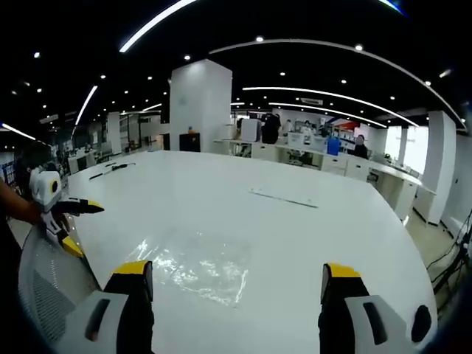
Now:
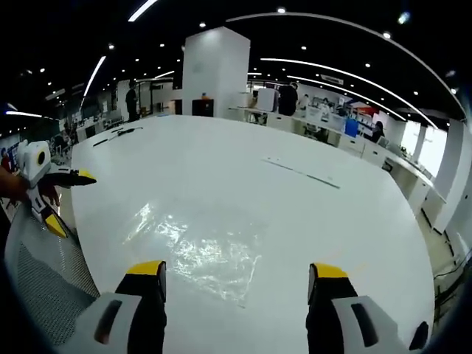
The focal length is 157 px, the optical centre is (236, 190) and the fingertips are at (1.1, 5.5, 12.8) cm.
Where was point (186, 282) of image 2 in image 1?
[184, 292]
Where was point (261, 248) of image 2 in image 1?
[248, 265]
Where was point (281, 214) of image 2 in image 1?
[265, 237]
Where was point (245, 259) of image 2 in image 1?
[235, 273]
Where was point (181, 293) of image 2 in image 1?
[181, 300]
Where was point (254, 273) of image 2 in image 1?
[243, 283]
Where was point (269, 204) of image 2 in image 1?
[254, 230]
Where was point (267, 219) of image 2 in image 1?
[252, 241]
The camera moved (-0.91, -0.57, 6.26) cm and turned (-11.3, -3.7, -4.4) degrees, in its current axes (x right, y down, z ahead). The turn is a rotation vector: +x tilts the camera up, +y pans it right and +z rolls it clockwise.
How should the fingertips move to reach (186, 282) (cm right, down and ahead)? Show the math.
Same point in image 1: (184, 292)
Lens distortion: too large to triangulate
Depth ≈ 18.4 cm
Right of the camera ≈ -7.1 cm
Down from the camera ≈ 13.0 cm
From the fingertips = (right, down, depth) - fingertips = (-7.1, 13.0, 18.4) - (1.1, 5.5, 12.8) = (-8.2, 7.5, 5.6) cm
Would the fingertips close on that exact spot? no
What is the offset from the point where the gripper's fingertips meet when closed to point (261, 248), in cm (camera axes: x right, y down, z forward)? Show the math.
Same point in image 1: (248, 265)
Lens distortion: too large to triangulate
Depth ≈ 24.6 cm
Right of the camera ≈ 4.1 cm
Down from the camera ≈ 9.6 cm
From the fingertips = (right, down, depth) - fingertips = (4.1, 9.6, 24.6) - (1.1, 5.5, 12.8) = (3.0, 4.1, 11.8) cm
Would the fingertips close on that exact spot? no
